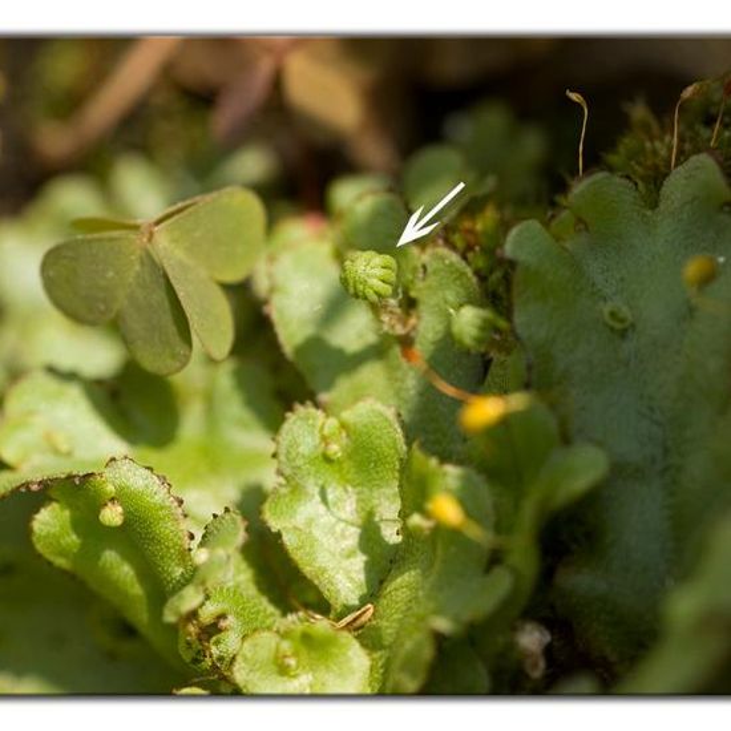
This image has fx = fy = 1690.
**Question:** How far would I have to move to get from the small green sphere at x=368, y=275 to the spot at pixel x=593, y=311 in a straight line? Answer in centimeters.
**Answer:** It comes to 1.3 cm.

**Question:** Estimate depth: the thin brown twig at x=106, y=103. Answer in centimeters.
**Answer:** It's roughly 14.7 cm from the lens.

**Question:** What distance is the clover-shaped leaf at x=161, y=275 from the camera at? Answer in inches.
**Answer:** Depth: 4.3 in.

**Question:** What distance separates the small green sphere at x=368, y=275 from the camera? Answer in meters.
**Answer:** About 0.100 m.

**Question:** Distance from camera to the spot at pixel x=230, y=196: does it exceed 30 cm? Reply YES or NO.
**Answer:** NO

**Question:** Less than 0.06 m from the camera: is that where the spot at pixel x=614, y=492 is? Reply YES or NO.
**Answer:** NO

